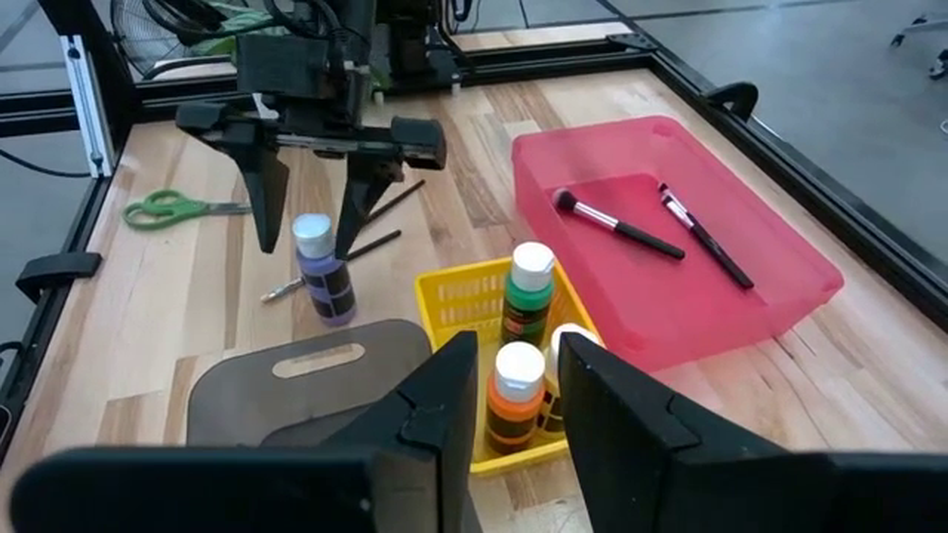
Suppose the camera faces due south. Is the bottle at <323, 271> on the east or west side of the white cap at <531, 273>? east
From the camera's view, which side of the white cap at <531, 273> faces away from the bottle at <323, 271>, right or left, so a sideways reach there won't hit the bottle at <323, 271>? right
